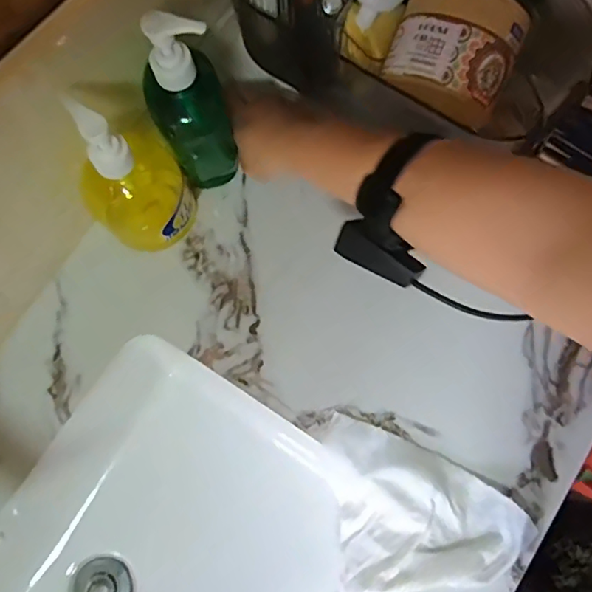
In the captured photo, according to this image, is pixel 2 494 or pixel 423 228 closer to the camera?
pixel 423 228

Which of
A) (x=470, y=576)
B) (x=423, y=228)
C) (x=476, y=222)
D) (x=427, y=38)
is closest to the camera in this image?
(x=476, y=222)

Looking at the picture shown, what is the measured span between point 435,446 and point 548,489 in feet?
0.339

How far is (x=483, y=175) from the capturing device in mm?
314

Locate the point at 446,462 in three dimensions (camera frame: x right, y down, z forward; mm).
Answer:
(132, 146, 469)

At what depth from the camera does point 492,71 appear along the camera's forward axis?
39.7 cm

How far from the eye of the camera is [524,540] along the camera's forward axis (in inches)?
17.60

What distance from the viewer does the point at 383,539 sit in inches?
19.00

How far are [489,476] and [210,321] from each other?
285 millimetres

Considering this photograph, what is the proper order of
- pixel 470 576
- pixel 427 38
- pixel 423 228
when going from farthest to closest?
pixel 470 576, pixel 427 38, pixel 423 228

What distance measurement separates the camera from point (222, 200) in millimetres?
530

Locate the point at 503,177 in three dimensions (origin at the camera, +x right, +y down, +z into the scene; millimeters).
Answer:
(119, -68, 306)

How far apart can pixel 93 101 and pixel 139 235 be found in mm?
118

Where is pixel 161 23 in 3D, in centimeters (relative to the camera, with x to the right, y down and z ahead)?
(-8.9, -18.0, 35.4)

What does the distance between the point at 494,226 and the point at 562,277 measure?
0.047 metres

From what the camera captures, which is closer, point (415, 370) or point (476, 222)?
point (476, 222)

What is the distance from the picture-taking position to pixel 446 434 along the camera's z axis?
477mm

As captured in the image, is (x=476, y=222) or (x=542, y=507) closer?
(x=476, y=222)

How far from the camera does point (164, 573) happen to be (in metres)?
0.584

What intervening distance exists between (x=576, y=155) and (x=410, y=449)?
0.297 metres

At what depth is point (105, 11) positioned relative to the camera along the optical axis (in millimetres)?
414

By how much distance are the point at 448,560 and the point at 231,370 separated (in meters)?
0.246

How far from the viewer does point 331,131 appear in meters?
0.414
